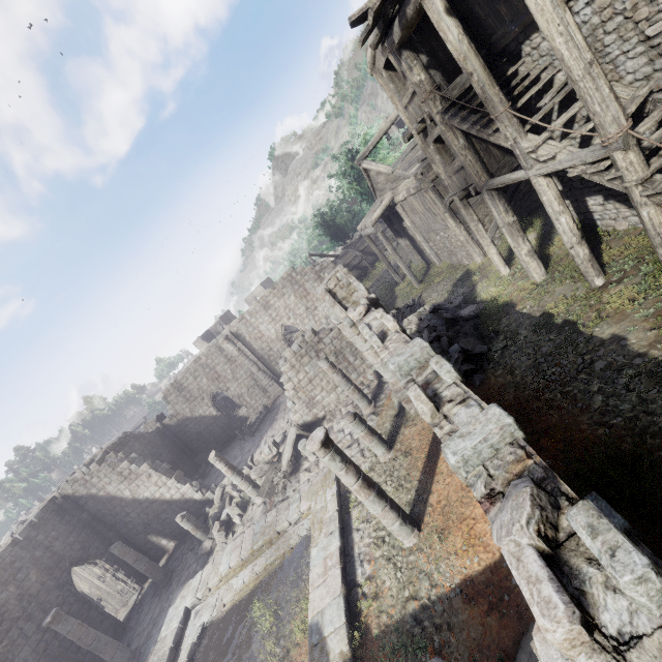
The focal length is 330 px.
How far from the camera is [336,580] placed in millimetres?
8828

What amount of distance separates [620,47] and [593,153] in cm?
267

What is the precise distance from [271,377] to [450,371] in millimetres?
23728

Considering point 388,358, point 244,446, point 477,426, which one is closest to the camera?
point 477,426

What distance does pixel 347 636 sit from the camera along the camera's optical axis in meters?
7.51

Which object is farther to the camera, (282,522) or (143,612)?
(143,612)

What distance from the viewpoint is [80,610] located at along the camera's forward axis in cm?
1574

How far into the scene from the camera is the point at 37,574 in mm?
15484

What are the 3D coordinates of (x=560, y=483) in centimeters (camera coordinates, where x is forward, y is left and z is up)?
(274, -190, -126)

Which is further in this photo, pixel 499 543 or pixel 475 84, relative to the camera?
pixel 475 84

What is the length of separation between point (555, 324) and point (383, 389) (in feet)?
25.6

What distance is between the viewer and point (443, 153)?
38.9ft

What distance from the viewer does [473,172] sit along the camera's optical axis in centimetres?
1062

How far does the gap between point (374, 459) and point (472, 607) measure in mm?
5997

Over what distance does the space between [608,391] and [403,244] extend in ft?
67.3

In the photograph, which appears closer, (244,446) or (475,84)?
(475,84)

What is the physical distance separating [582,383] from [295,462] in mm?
12742

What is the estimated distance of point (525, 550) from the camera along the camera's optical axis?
7.82 ft

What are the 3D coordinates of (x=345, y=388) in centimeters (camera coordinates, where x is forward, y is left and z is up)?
(1469, -67, -255)

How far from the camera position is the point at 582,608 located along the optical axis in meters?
2.11

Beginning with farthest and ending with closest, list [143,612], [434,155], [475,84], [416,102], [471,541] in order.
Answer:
[143,612] > [434,155] > [416,102] > [475,84] > [471,541]

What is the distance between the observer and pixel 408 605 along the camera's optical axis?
23.8 ft

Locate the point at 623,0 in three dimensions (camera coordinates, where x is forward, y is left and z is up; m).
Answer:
(6.60, -5.83, 6.59)
